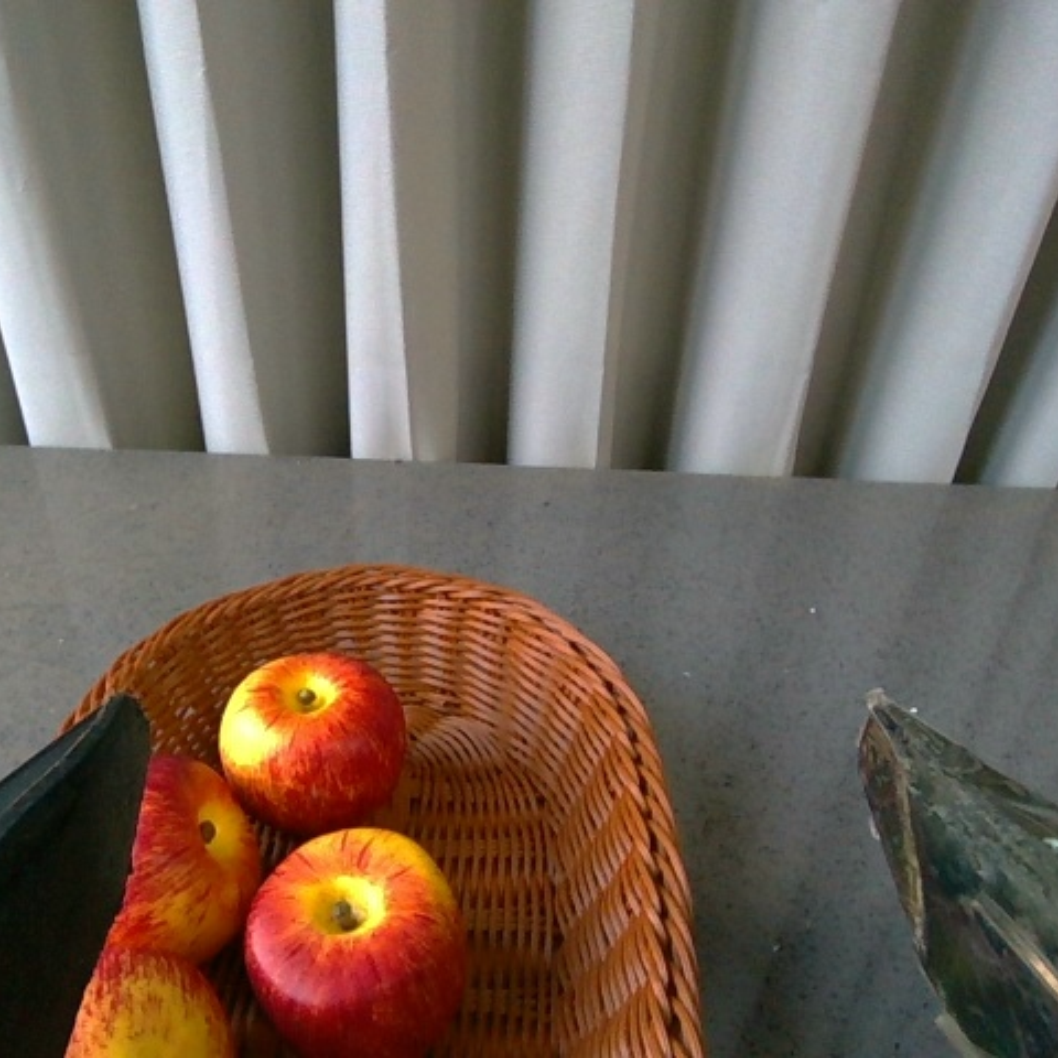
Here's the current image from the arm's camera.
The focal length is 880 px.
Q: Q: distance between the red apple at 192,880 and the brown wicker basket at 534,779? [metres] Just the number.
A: 0.166
